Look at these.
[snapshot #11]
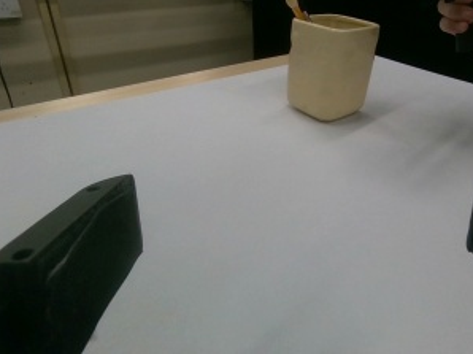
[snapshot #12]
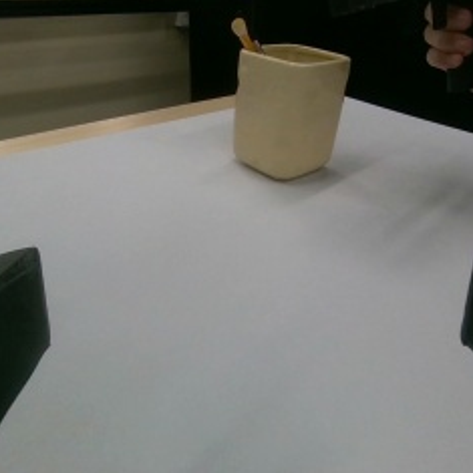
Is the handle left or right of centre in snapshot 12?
right
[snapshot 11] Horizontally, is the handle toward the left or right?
right
